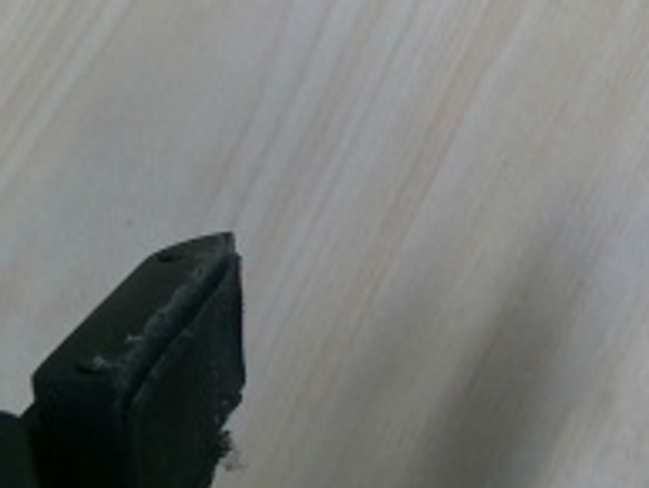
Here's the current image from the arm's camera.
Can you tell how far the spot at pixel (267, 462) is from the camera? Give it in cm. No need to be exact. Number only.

15

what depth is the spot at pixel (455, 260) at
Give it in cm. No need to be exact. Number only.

14

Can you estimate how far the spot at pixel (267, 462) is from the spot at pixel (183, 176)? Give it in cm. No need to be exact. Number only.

6

